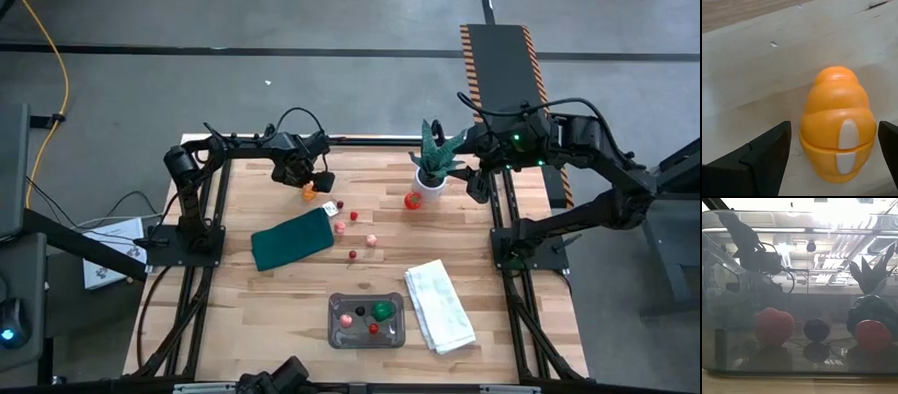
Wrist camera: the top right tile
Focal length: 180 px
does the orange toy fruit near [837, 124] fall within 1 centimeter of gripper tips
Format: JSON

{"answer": false}

